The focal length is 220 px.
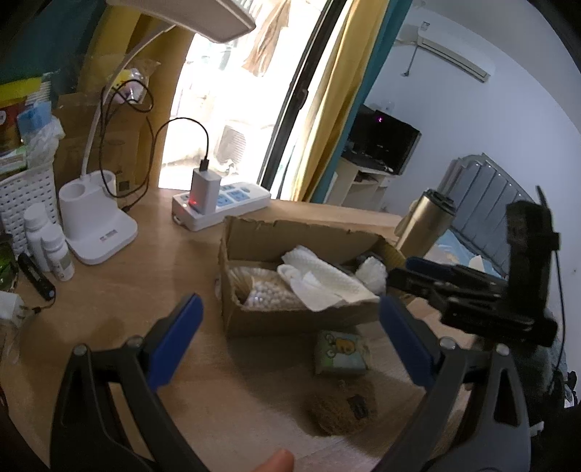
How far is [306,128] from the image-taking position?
969 millimetres

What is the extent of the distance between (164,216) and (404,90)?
7.425 ft

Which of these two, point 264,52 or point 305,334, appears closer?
point 305,334

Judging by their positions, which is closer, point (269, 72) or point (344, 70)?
point (344, 70)

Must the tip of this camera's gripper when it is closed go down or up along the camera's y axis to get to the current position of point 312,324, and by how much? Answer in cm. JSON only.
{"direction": "down", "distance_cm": 5.6}

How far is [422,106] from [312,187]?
1.562 meters

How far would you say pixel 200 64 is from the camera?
1.095 metres

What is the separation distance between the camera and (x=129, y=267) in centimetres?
21.5

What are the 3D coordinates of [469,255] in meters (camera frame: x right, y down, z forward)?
(1.530, 0.178, 1.417)

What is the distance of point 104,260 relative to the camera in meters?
0.200

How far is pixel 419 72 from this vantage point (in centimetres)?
142.8

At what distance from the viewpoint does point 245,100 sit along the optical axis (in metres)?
1.411

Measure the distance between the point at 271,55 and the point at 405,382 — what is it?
172.9cm

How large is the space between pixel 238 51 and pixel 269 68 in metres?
0.261

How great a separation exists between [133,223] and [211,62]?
1.389 meters

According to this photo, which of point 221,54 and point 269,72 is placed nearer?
point 221,54

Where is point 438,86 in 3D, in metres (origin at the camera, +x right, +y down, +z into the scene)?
(1.424, -1.412, 1.395)

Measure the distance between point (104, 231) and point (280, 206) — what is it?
0.341 metres

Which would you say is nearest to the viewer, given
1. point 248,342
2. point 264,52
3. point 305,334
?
point 248,342

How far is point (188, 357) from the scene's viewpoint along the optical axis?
0.168 metres

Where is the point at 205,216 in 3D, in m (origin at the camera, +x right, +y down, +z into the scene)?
(-0.121, -0.027, 0.309)

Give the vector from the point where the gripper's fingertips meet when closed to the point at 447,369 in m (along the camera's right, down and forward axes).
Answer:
(0.055, 0.012, -0.079)

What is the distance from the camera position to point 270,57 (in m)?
1.172

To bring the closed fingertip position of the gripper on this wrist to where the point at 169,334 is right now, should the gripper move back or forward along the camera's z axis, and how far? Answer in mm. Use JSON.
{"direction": "back", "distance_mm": 57}

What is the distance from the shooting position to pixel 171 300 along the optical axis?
8.24 inches

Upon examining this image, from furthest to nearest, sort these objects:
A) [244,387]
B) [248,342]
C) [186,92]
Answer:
[186,92], [248,342], [244,387]

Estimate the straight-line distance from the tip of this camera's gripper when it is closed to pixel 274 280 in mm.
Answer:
92
